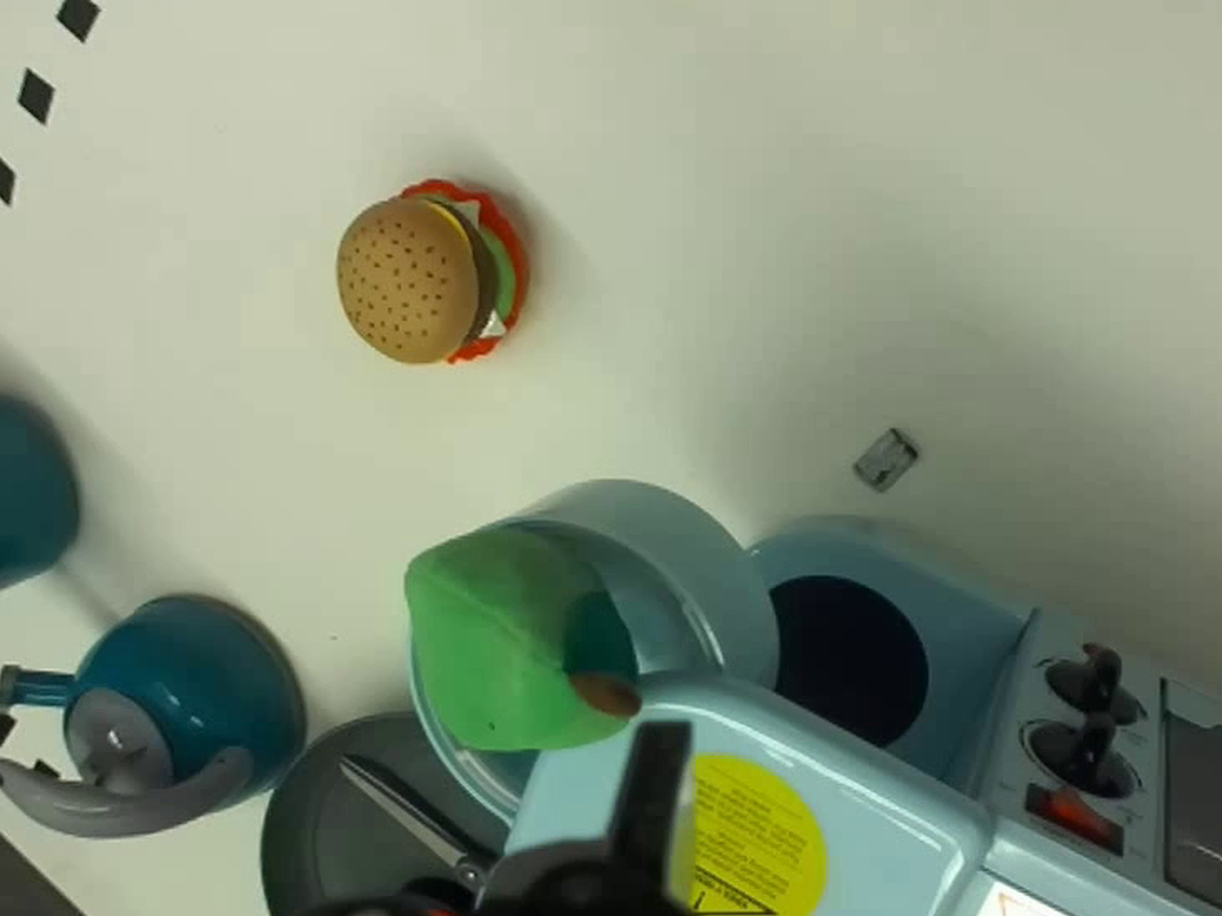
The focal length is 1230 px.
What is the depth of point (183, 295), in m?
0.614
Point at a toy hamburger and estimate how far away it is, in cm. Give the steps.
Pixel: (430, 253)
Endpoints: (347, 318), (516, 238)
Size in pixels = √((516 − 347)² + (318 − 238)²) = 187 px
Physical size ≈ 8.0 cm
Distance from the camera = focal length × physical size / size in pixels = 1230 × 8.0 / 187 = 52.6 cm
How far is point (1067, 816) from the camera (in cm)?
36.6
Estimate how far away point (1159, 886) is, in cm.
35.5
